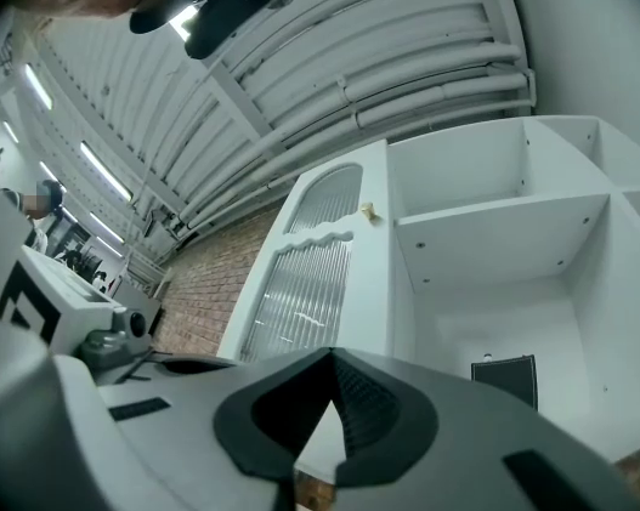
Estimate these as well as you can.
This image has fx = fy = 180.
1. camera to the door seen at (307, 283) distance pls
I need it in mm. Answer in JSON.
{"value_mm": 294}
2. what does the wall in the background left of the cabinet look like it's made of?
It looks like it's made of brick.
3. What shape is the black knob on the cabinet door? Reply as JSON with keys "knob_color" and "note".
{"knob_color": "gold", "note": "The knob on the cabinet door is gold, not black, and its exact shape is hard to make out."}
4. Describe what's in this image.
A wide-angle wrist view of a gripper in front of a white cabinet with its ribbed-pane door open and a dark rectangular object inside, in a room with a white ribbed ceiling, pipes and strip lights, with a person at the far left.
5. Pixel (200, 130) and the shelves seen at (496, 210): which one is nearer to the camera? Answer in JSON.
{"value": "shelves seen at (496, 210)"}
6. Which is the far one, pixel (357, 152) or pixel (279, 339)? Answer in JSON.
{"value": "pixel (357, 152)"}
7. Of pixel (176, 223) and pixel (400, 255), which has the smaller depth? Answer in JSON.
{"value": "pixel (400, 255)"}
